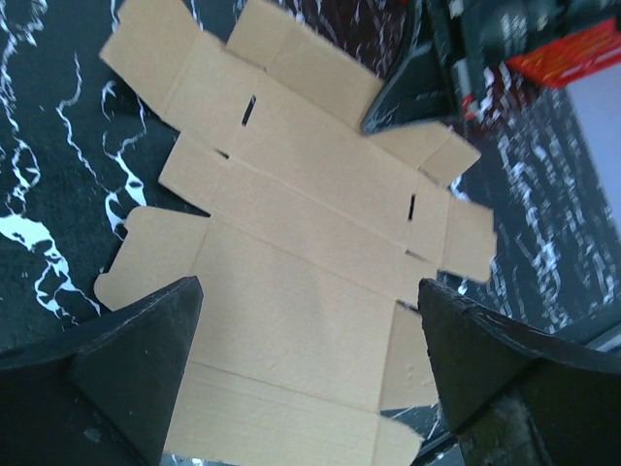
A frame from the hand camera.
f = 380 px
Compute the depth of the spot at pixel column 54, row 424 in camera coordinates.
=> Somewhere near 6.6 cm.
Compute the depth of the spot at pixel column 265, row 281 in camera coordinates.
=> Somewhere near 26.6 cm.
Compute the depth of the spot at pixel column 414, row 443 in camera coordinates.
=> Somewhere near 30.1 cm.
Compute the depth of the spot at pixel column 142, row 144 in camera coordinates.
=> Somewhere near 24.5 cm.
